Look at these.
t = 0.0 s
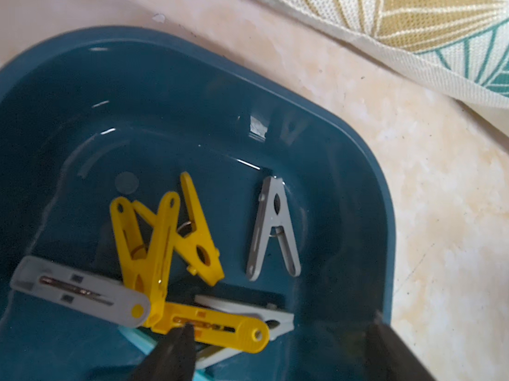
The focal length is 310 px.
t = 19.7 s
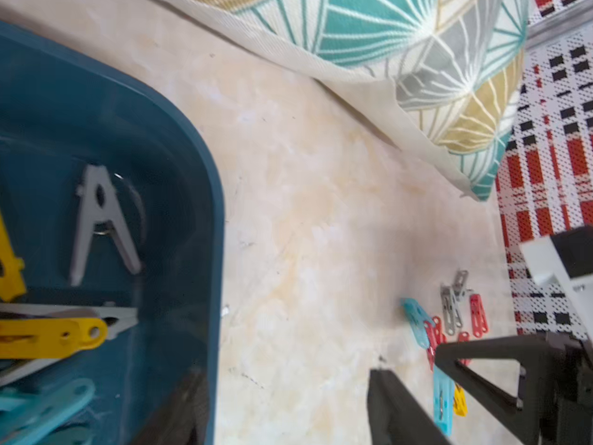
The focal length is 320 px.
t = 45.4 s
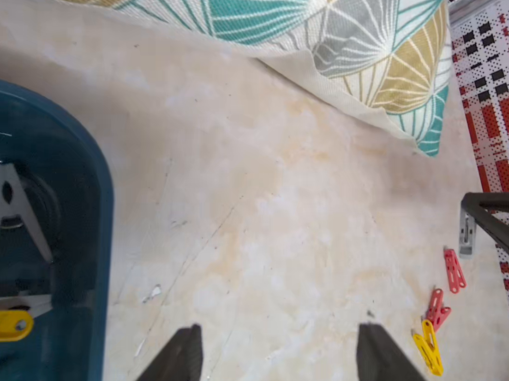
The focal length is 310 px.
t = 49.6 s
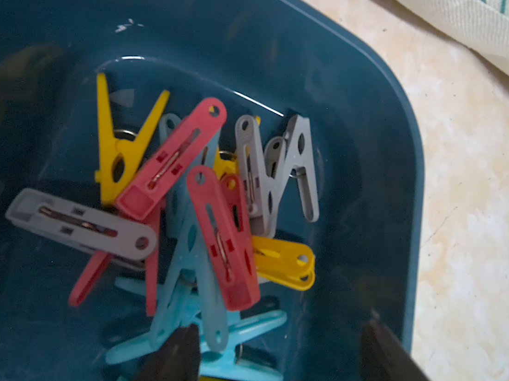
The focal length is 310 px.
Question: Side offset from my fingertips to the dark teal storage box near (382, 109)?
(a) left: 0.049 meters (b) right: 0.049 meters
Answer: b

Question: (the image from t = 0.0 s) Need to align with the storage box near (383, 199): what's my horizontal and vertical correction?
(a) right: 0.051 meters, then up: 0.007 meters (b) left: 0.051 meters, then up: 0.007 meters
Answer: a

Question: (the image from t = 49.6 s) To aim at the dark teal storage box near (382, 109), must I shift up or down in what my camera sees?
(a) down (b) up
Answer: b

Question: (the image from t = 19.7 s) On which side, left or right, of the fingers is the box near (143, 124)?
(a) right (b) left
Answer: b

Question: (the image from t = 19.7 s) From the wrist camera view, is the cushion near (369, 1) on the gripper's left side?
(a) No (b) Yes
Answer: a

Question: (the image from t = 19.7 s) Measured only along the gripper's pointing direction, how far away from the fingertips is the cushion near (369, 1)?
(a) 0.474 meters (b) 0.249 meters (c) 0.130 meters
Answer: c

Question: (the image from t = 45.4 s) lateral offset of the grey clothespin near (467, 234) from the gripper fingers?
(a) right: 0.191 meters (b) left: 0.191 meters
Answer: a

